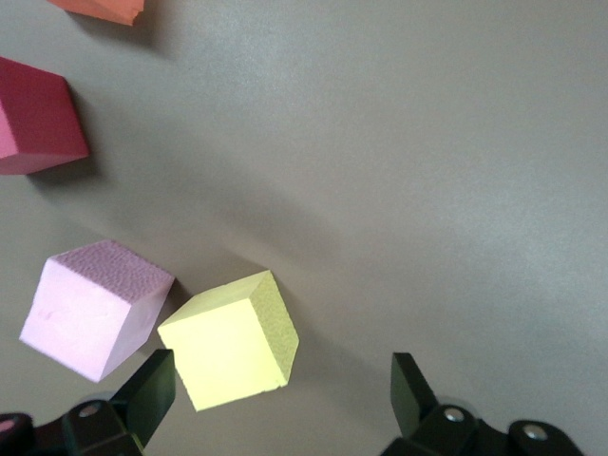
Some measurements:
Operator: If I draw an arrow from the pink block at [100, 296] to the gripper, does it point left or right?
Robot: right
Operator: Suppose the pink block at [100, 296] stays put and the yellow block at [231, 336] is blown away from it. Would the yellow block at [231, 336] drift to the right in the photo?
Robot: yes
